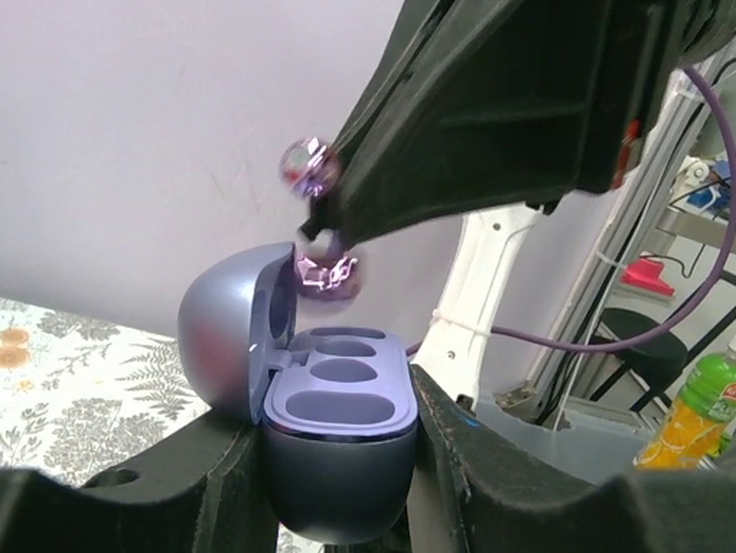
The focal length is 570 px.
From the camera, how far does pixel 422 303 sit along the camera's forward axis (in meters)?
0.768

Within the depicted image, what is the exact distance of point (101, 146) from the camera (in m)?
0.652

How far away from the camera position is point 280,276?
0.356 ft

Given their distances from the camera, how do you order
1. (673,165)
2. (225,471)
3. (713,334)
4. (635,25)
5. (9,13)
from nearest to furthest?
(225,471) < (635,25) < (9,13) < (673,165) < (713,334)

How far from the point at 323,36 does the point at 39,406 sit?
48.0 centimetres

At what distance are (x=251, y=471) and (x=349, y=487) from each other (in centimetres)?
1.7

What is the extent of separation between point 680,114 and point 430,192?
2.093ft

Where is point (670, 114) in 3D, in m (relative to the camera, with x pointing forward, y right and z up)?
(0.669, 0.349, 0.186)

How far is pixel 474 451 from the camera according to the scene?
8.6 centimetres

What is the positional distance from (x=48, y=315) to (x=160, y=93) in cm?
29.6

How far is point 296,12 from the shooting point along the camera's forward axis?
0.618 m

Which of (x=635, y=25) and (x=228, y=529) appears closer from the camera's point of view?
(x=228, y=529)

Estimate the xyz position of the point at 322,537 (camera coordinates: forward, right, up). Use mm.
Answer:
(93, -8, -44)

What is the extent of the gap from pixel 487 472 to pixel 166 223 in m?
0.675

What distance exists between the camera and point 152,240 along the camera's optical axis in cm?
69.7

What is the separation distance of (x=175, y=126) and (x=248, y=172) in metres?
0.097

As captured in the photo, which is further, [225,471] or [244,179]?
[244,179]

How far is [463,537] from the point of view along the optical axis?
6.1 cm

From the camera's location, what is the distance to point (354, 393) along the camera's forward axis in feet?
0.326

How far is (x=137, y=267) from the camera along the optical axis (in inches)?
27.91

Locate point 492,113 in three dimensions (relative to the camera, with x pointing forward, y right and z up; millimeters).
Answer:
(151, 33, 42)

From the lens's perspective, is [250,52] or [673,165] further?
[673,165]

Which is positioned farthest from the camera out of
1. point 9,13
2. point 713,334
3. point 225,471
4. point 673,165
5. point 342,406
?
point 713,334
